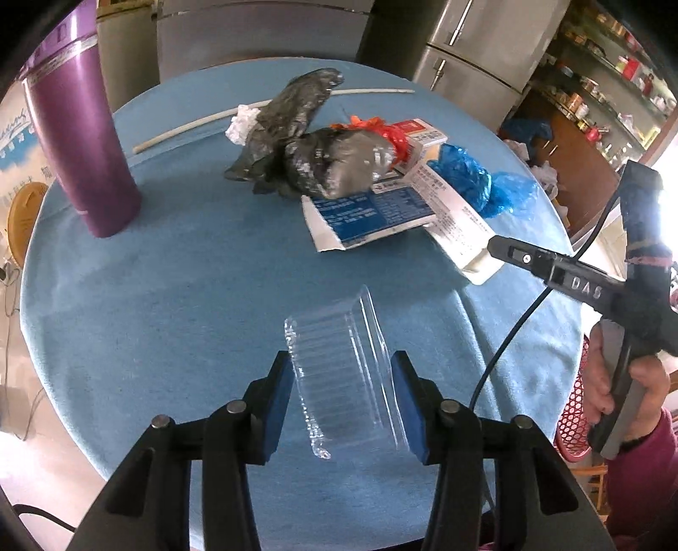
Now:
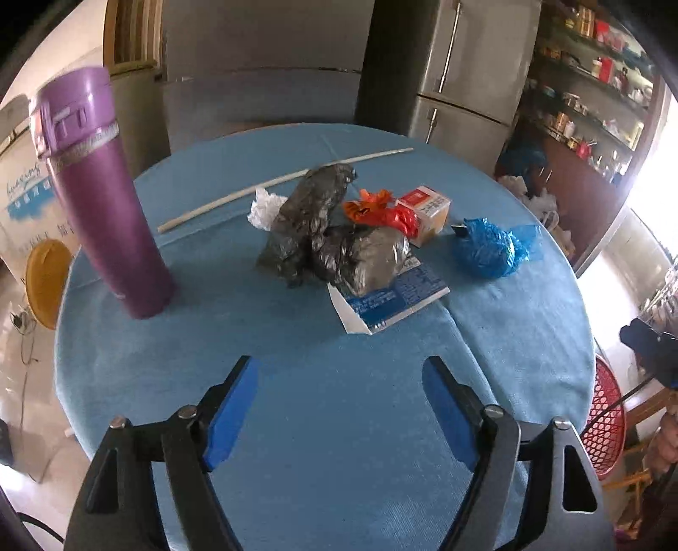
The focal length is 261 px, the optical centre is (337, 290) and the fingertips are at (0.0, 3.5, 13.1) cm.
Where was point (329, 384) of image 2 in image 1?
[293, 305]
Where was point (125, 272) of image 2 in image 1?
[89, 185]
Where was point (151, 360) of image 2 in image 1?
[109, 279]
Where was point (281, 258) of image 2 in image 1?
[251, 163]
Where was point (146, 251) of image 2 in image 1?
[113, 163]
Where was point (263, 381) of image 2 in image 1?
[221, 298]
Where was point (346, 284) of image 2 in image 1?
[318, 185]
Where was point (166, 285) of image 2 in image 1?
[132, 201]
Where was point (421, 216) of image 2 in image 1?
[413, 143]
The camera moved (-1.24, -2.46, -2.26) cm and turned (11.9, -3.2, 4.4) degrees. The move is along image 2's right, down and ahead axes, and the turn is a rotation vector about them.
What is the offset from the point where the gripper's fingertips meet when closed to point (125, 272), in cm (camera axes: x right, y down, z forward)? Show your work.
Same point in image 1: (89, 185)
Lens distortion: too large to triangulate
Depth ≈ 17.1 cm
Right of the camera ≈ -18.6 cm
Down from the camera ≈ -1.6 cm
Offset = (right, down, depth) - fingertips = (-18.6, -1.6, 17.1) - (0.0, 3.5, 13.1) = (-18.6, -5.1, 4.0) cm
Between the fingers? no
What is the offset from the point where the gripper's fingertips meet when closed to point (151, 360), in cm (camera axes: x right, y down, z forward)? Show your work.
Same point in image 1: (109, 279)
Lens distortion: too large to triangulate
Depth ≈ 18.0 cm
Right of the camera ≈ -16.4 cm
Down from the camera ≈ 6.2 cm
Offset = (right, down, depth) - fingertips = (-16.4, 6.2, 18.0) - (0.0, 3.5, 13.1) = (-16.4, 2.7, 4.9) cm
Between the fingers? no
